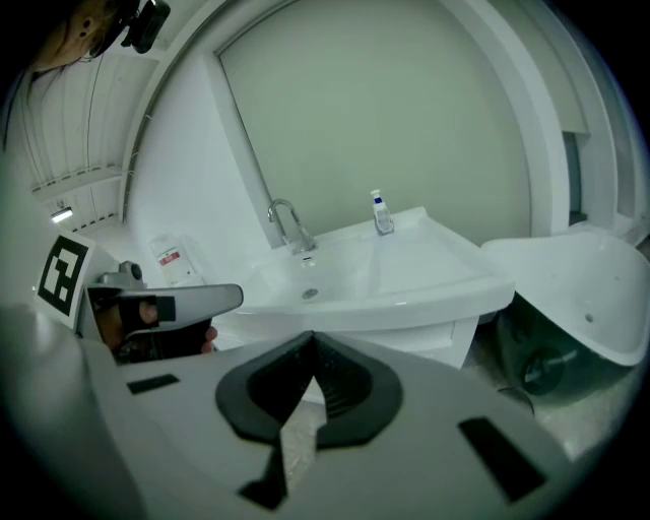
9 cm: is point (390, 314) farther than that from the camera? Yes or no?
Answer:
Yes
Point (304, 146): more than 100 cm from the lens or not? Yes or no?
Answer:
No
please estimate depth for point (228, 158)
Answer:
Approximately 68.3 cm
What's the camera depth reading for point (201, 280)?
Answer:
Approximately 123.9 cm
